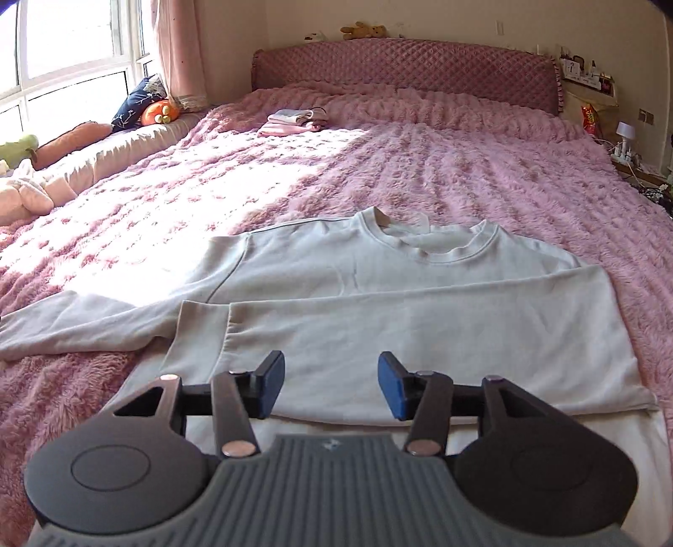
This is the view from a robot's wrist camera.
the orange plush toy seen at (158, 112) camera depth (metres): 1.24
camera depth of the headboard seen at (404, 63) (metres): 1.53
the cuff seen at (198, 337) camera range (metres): 0.28
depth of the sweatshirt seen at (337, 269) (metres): 0.35
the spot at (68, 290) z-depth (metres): 0.35
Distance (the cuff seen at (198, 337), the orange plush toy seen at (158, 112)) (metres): 1.52
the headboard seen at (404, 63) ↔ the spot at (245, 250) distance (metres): 1.80
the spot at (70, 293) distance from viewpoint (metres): 0.34
